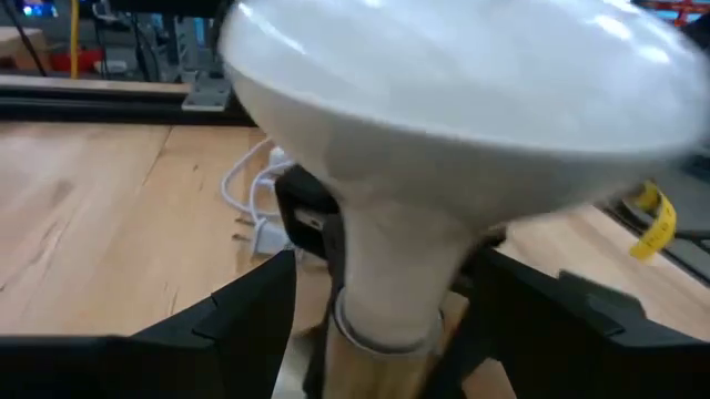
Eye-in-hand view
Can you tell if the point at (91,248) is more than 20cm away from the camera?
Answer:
yes
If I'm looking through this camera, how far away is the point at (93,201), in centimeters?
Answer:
29.7cm
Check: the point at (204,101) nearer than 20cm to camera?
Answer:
no
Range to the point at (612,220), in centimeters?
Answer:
36.6cm
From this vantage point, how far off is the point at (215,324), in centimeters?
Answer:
6.1cm
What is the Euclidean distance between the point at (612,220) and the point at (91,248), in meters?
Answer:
0.465m
